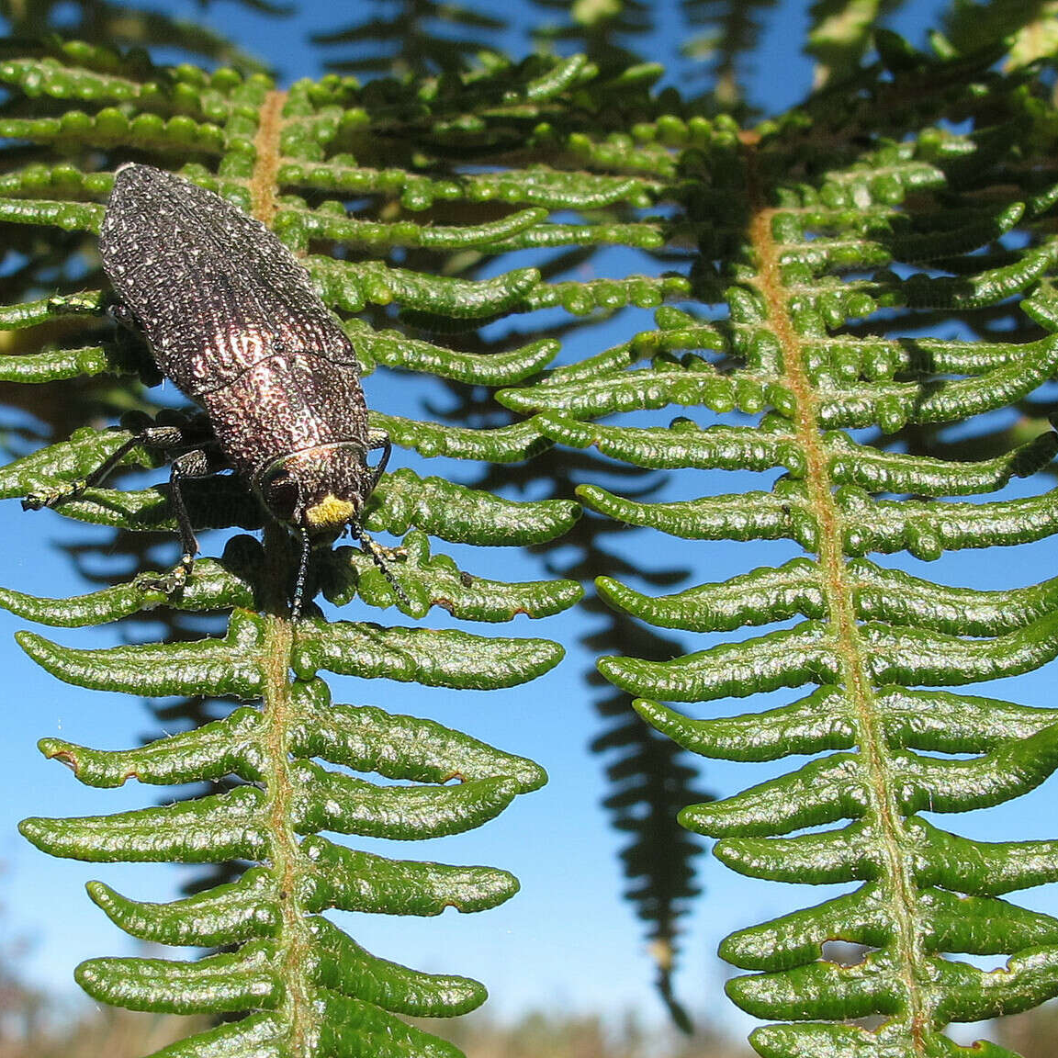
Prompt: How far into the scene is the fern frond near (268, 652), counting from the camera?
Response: 0.070 m.

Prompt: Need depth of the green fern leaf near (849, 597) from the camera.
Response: 0.067 m.

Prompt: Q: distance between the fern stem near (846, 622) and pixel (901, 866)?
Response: 0.012 m.

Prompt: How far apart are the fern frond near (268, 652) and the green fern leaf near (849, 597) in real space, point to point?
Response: 0.029 m.

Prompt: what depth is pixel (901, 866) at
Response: 0.060 m.

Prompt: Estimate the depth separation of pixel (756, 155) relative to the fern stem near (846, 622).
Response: 0.029 m.

